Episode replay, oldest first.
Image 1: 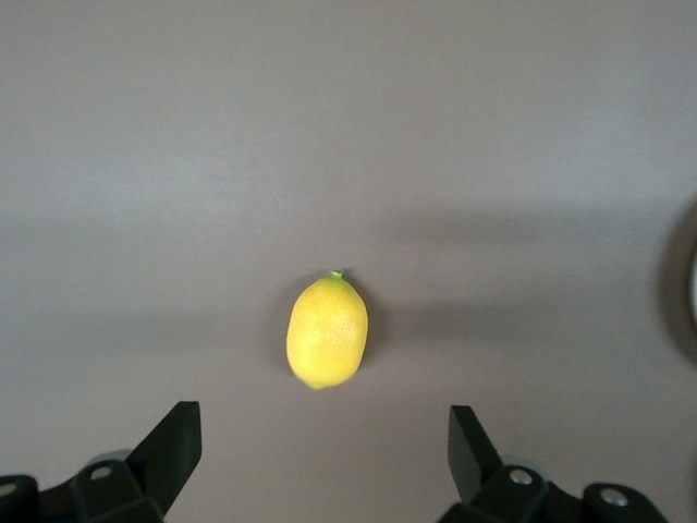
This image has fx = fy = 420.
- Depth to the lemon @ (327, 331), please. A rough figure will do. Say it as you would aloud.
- Thirty-one centimetres.
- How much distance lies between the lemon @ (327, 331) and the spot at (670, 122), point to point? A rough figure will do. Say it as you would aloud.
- Thirty-three centimetres.
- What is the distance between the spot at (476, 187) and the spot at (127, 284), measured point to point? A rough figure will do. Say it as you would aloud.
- Thirty-one centimetres.
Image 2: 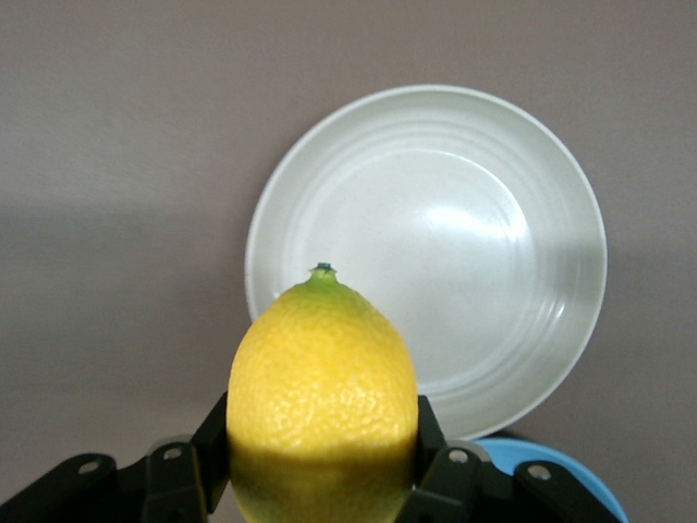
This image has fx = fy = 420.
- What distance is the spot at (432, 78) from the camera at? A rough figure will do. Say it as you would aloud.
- Twenty-four centimetres.
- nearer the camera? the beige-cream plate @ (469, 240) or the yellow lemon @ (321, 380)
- The yellow lemon.
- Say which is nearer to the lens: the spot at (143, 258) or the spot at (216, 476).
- The spot at (216, 476).
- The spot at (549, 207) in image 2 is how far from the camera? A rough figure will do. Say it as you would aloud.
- Twenty-four centimetres.
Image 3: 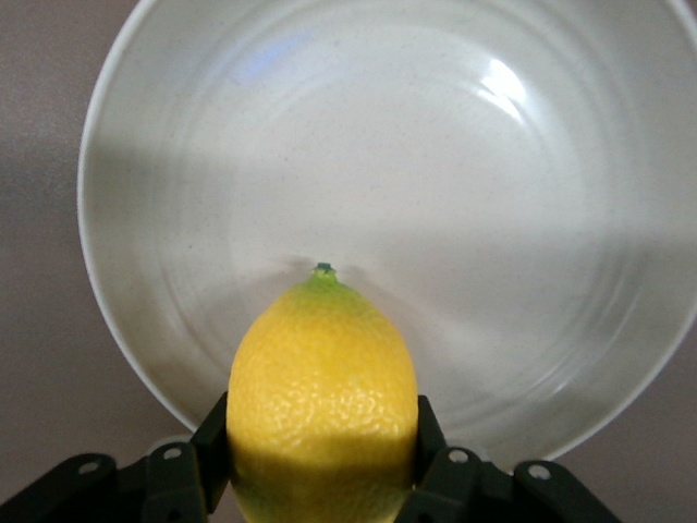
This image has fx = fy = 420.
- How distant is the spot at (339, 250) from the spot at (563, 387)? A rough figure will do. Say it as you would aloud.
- Ten centimetres.
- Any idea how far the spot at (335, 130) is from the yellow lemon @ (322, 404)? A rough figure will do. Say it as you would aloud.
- Ten centimetres.
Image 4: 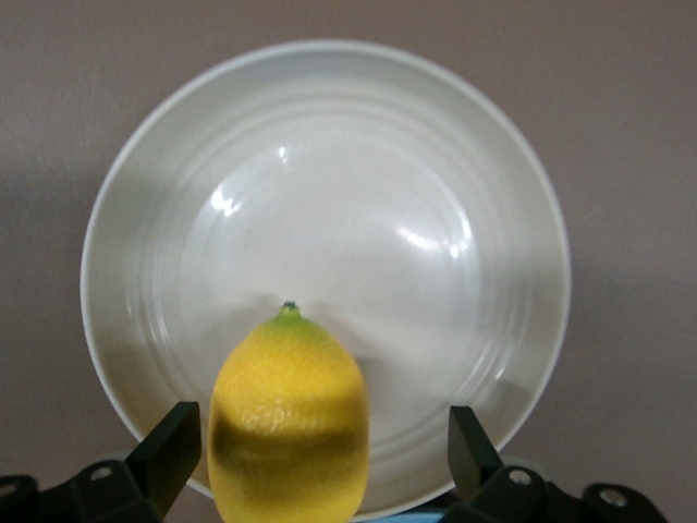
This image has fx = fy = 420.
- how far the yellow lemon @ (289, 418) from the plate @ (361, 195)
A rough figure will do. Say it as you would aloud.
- Ten centimetres.
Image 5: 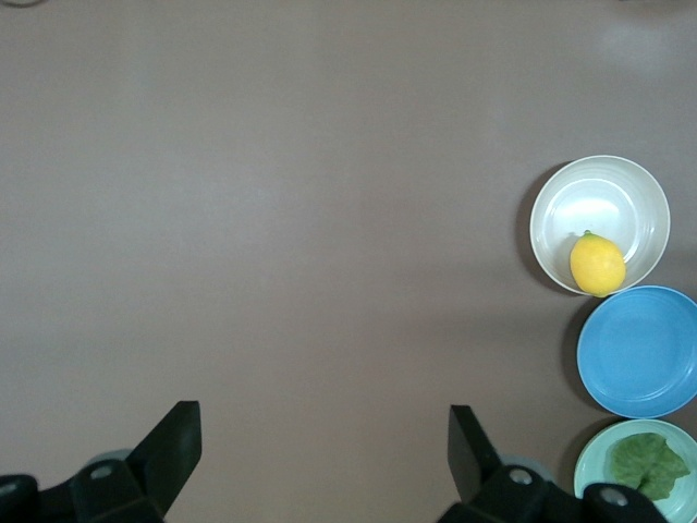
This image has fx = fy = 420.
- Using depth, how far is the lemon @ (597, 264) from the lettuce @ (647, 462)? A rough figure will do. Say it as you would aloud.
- Thirty-three centimetres.
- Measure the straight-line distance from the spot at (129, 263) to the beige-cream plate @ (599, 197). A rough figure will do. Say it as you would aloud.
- Seventy centimetres.
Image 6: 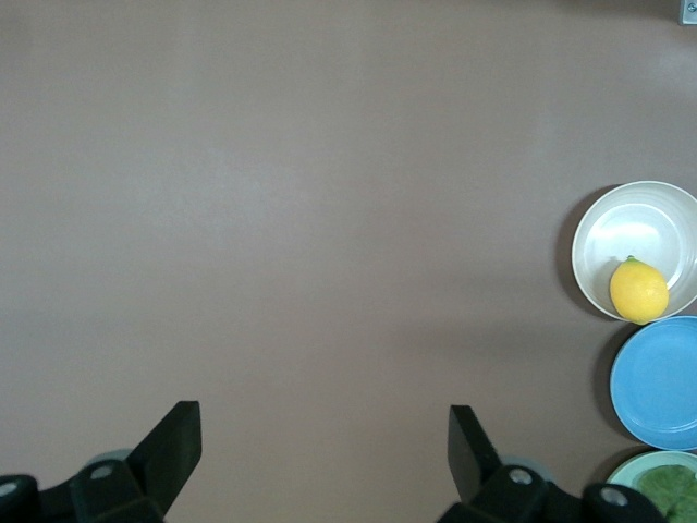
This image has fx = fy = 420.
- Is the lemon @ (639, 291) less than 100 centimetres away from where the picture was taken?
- Yes.
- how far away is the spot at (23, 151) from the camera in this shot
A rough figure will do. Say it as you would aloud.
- Sixty-two centimetres.
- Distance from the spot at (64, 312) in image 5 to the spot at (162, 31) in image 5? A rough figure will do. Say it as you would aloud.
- Forty-four centimetres.
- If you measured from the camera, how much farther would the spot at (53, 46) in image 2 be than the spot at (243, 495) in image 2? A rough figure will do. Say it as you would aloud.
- Eleven centimetres.
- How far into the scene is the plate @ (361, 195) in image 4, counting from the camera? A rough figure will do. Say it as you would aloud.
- Nineteen centimetres.
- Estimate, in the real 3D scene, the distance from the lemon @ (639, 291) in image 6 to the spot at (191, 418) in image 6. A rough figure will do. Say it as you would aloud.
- Sixty centimetres.
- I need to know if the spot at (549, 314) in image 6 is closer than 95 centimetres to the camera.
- Yes.
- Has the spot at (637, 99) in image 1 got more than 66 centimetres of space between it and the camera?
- No.
